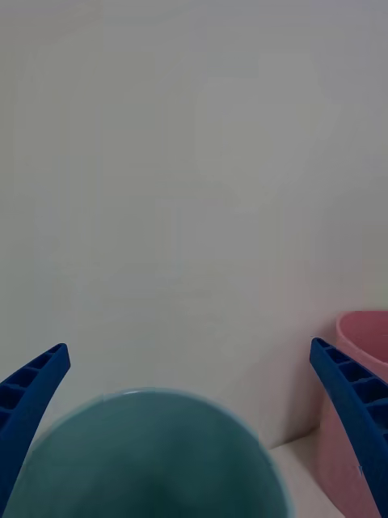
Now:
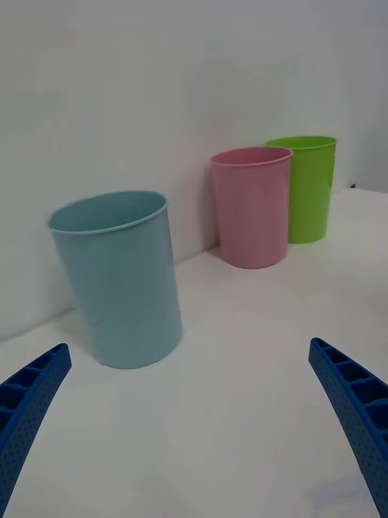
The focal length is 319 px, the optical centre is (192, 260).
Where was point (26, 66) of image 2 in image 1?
[89, 153]
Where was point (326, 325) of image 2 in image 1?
out of view
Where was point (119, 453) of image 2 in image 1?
out of view
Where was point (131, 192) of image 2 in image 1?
[203, 402]
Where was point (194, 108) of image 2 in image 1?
[325, 246]
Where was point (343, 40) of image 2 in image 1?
out of view
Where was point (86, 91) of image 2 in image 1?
[173, 201]
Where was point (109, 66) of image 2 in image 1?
[219, 171]
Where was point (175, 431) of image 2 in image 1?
out of view
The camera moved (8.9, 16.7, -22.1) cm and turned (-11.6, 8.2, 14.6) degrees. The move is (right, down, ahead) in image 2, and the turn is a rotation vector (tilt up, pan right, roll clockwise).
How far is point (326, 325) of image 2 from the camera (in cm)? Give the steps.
Match in image 1: out of view, so can't triangulate
Depth by eye: about 50.3 cm
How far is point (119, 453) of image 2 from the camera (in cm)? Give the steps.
Match in image 1: out of view, so can't triangulate
Depth by eye: about 35.8 cm
